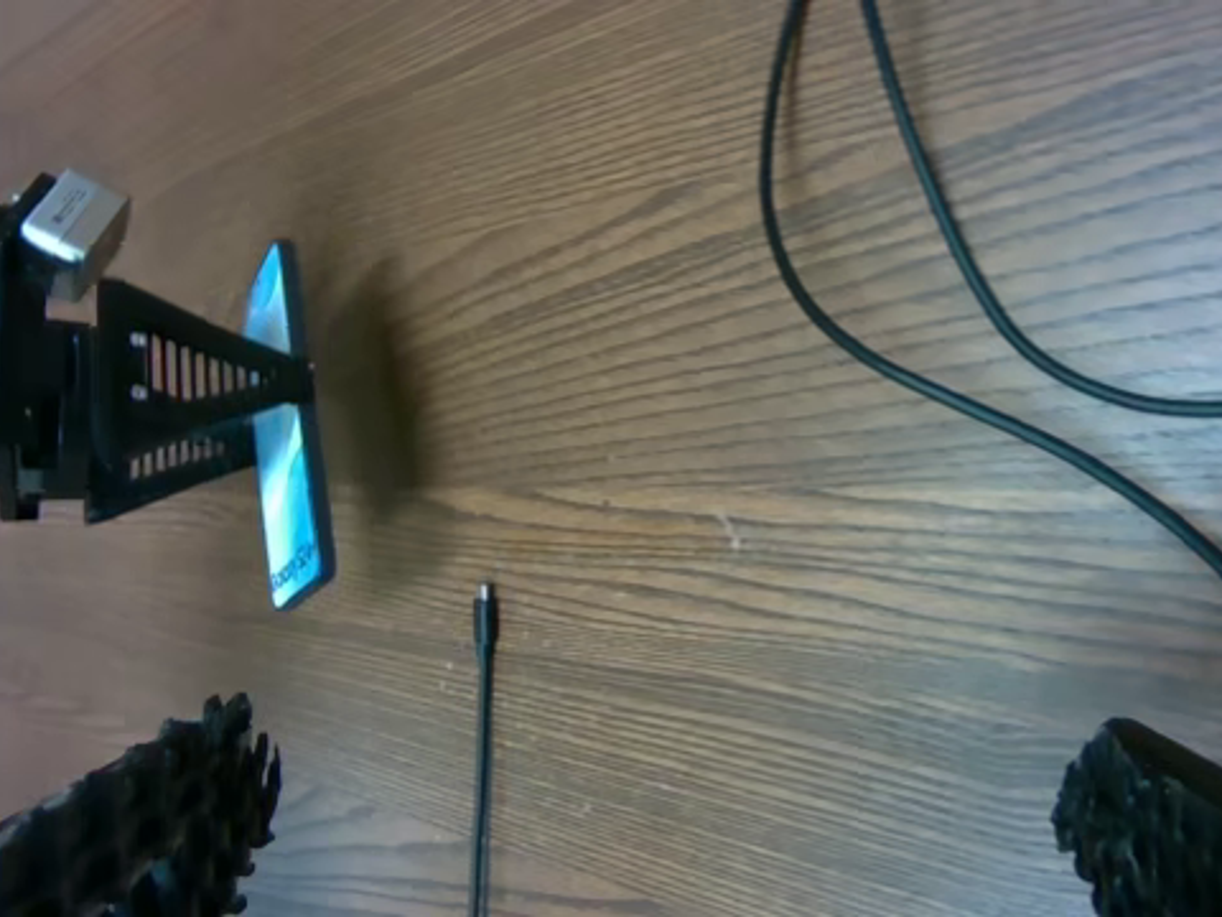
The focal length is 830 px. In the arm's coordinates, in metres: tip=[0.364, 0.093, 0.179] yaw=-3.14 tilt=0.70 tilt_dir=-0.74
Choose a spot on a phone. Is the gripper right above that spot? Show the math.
Phone: pixel (296, 520)
Where the gripper would land: (1014, 583)
Error right in the picture ≈ -0.274 m
Error up in the picture ≈ 0.012 m
Picture right, in the arm's axes = (cos(yaw), sin(yaw)) = (cos(-3.14), sin(-3.14)) = (-1.000, -0.002)
Picture up, in the arm's axes = (-sin(yaw), cos(yaw)) = (0.002, -1.000)
Move = error right × picture right + error up × picture up = -0.274 × (-1.000, -0.002) + 0.012 × (0.002, -1.000) = (0.274, -0.011) m
New position = tip + move = (0.364, 0.093) + (0.274, -0.011) = (0.638, 0.082) m
Length of the move = √(0.274² + (-0.011)²) = 0.274 m
Lined up (within 0.02 m)? 0.274 ≥ 0.02, so no
